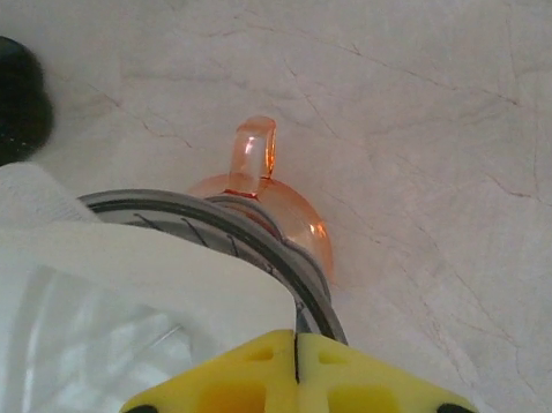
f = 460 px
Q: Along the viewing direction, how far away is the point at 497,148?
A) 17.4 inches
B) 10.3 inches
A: B
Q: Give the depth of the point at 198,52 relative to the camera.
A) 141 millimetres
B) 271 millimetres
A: B
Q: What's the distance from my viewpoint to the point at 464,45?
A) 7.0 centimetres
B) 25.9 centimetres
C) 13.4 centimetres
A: B
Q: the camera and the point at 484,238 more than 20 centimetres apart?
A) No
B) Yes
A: B
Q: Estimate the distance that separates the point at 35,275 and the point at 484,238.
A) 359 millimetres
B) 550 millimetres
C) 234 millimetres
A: C
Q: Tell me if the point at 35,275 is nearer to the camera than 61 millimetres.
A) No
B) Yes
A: A
